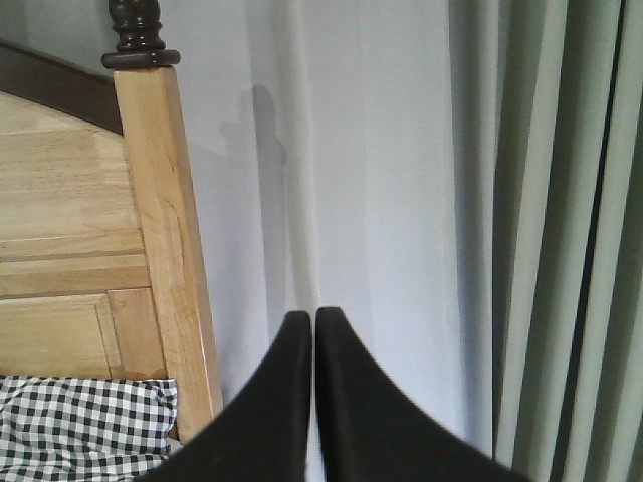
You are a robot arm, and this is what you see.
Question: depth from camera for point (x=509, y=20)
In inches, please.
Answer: 32.0 inches

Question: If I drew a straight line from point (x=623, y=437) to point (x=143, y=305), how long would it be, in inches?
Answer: 38.8 inches

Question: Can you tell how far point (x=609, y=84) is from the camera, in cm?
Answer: 80.1 centimetres

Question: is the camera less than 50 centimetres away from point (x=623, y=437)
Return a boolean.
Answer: false

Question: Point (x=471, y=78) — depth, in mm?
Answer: 809 millimetres

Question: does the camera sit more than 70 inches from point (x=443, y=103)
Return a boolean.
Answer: false

